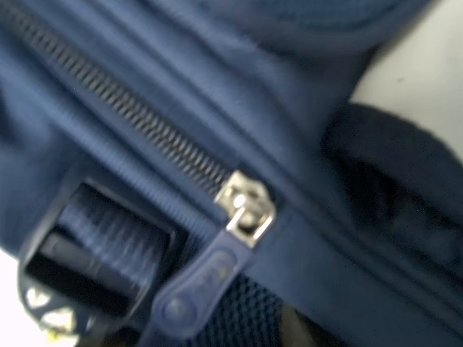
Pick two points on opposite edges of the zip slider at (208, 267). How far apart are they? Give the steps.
Real size ≈ 4.3 cm
Edge pixels: (167, 336), (261, 182)
Apparent size = √((261 − 167)² + (336 − 182)²) = 180 px
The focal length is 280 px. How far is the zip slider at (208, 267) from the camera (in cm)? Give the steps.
Distance = focal length × real size / apparent size = 280 × 4.3 / 180 = 6.7 cm
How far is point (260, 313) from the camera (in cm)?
7.6
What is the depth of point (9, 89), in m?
0.064
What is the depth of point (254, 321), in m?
0.076
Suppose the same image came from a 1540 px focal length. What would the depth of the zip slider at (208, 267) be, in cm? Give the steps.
Distance = focal length × real size / apparent size = 1540 × 4.3 / 180 = 36.8 cm
